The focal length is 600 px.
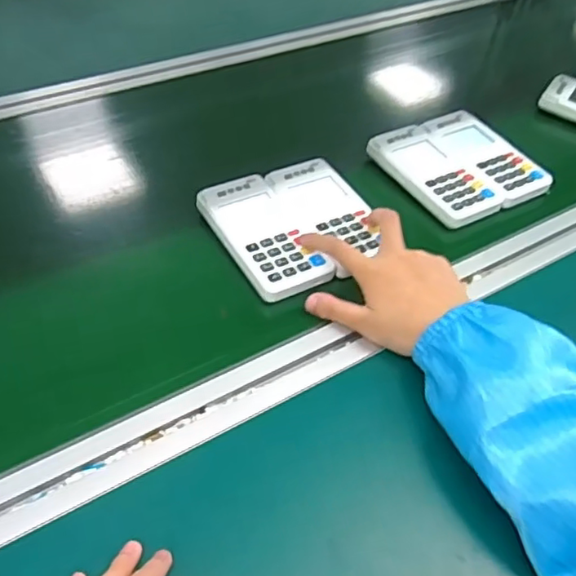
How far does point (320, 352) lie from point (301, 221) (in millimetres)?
130

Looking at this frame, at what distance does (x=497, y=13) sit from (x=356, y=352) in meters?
0.82

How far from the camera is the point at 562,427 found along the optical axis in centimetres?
36.8

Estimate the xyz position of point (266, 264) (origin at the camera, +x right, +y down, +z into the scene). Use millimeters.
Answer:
(-19, -19, 501)

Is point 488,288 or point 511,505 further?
point 488,288

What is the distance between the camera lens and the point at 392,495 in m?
0.43

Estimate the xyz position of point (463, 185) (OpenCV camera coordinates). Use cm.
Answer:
(17.0, -10.0, 59.9)

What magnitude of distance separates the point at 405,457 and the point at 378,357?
75 mm

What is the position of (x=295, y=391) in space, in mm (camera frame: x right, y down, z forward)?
(5, 78, 450)

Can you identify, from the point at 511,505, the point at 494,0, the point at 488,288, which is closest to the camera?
the point at 511,505

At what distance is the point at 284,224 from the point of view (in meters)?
0.54

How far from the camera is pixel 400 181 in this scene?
0.61 m

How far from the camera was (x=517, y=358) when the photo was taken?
388 mm

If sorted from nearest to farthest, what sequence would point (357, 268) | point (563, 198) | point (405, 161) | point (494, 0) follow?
point (357, 268) → point (405, 161) → point (563, 198) → point (494, 0)

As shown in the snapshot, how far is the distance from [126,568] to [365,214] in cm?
35.6

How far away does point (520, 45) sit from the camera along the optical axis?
1.04 metres

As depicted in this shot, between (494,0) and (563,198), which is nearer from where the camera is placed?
(563,198)

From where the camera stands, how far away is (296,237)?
523 millimetres

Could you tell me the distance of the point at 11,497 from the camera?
36.5 centimetres

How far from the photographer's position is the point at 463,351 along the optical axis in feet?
1.32

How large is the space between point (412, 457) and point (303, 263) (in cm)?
17.5

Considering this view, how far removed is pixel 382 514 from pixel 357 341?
12.9 cm
